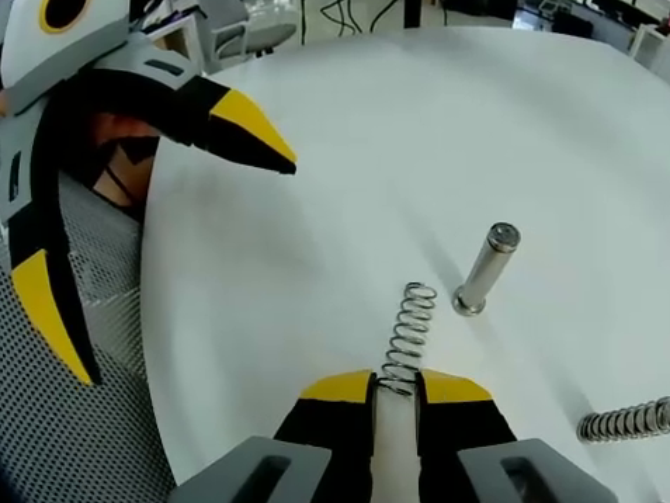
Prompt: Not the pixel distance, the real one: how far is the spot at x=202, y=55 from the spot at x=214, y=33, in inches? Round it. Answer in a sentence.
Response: The distance from the spot at x=202, y=55 to the spot at x=214, y=33 is 7 inches.

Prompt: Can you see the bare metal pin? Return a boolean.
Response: True

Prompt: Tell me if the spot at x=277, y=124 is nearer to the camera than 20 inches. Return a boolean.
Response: True

